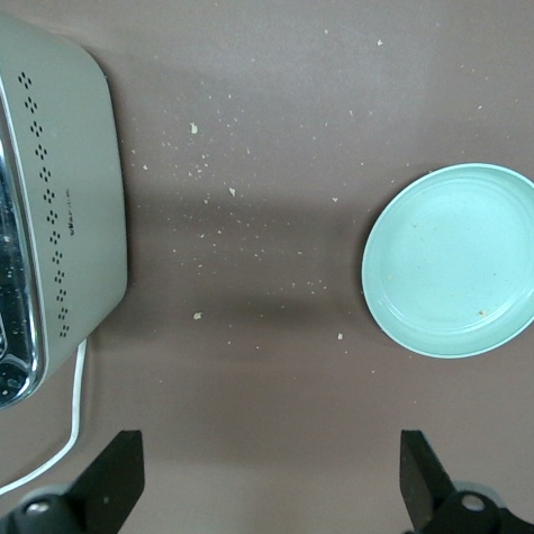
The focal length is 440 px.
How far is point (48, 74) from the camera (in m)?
0.27
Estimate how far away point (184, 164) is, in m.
0.41
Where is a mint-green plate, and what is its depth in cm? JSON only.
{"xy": [462, 261], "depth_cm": 44.2}
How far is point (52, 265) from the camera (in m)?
0.27
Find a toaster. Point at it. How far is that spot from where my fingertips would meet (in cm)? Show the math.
Where the fingertips would meet: at (273, 439), depth: about 16.4 cm
Toaster: at (33, 242), depth: about 25.1 cm
Ahead = object depth - fingertip depth = 25.1 - 16.4 = 8.7 cm
Right of the fingertips: about -14.5 cm
Down from the fingertips: about -8.1 cm
Distance = sqrt(ahead^2 + right^2 + down^2) = sqrt(8.7^2 + (-14.5)^2 + (-8.1)^2) = 18.7 cm
